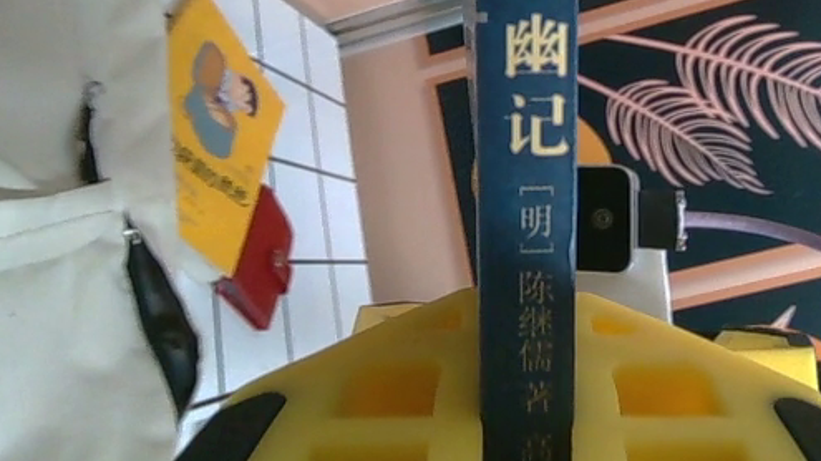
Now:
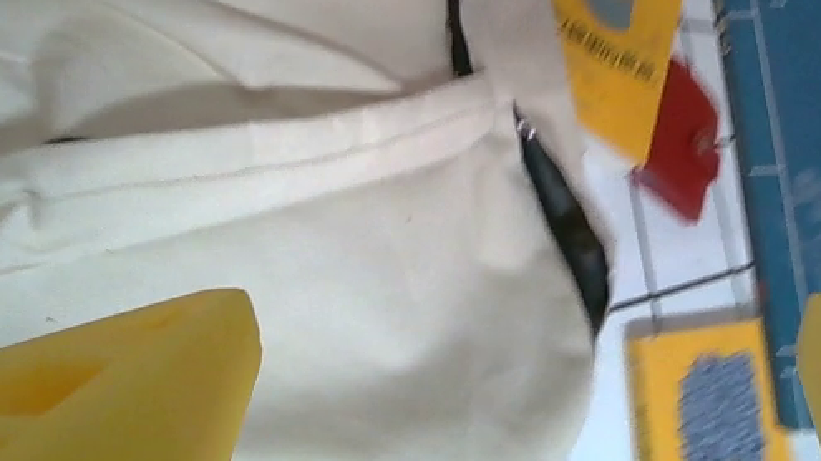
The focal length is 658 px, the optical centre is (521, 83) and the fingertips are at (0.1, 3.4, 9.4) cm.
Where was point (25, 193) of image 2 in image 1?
out of view
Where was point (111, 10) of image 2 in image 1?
out of view
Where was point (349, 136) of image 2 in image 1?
out of view
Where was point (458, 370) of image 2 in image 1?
[49, 458]
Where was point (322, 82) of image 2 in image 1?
out of view
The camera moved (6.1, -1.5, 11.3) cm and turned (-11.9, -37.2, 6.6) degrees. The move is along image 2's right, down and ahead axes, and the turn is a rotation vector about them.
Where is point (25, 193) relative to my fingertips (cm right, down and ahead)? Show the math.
Same point in image 1: out of view, so can't triangulate
Depth ≈ 20.2 cm
Right of the camera ≈ -15.4 cm
Down from the camera ≈ 3.4 cm
From the fingertips = (right, down, depth) − fingertips = (-15.4, 3.4, 20.2) − (0.1, 3.4, 9.4) = (-15.5, 0.0, 10.8) cm
If I closed now, would that point be between the fingertips? no
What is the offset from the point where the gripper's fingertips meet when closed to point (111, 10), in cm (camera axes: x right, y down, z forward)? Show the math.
Same point in image 1: out of view, so can't triangulate
Depth ≈ 22.6 cm
Right of the camera = (x − centre x) × depth / focal length = (111 − 521) × 22.6 / 658 = -14.1 cm
Down from the camera = (y − centre y) × depth / focal length = (10 − 83) × 22.6 / 658 = -2.5 cm
From the fingertips = (right, down, depth) − fingertips = (-14.1, -2.5, 22.6) − (0.1, 3.4, 9.4) = (-14.2, -5.9, 13.2) cm
If I closed now, would that point be between the fingertips? no
